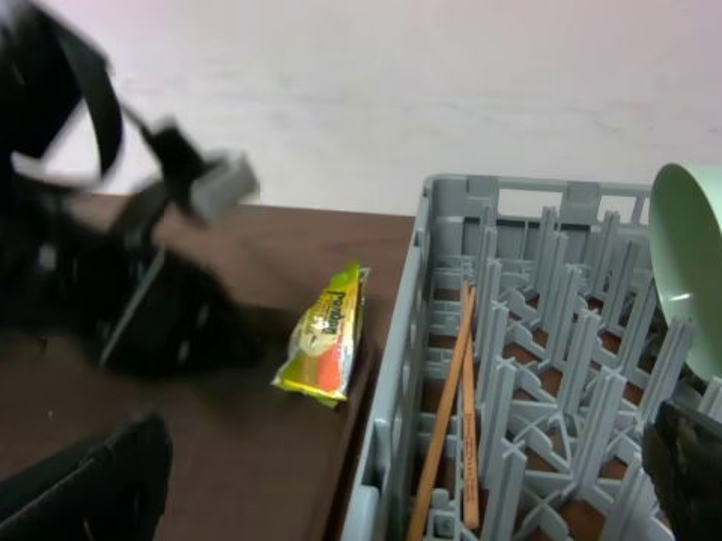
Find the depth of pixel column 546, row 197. 48.5 centimeters
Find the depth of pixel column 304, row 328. 38.0 centimeters
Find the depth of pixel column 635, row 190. 42.2 centimeters
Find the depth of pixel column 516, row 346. 37.6 centimeters
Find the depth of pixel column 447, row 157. 57.0 centimeters
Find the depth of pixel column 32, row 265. 22.1 centimeters
